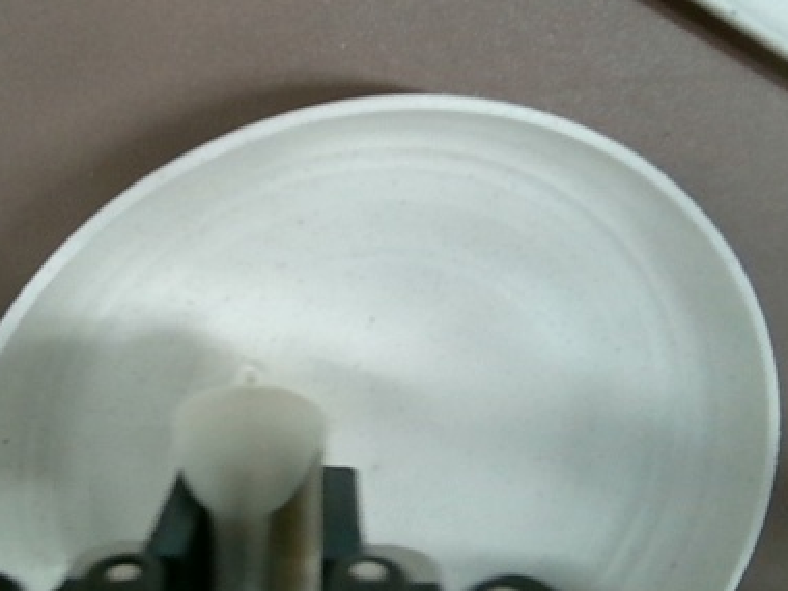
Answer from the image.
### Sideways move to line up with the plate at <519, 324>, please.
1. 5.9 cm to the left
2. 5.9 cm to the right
2. 5.9 cm to the right

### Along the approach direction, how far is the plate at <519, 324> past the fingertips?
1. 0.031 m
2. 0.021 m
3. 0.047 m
1. 0.031 m

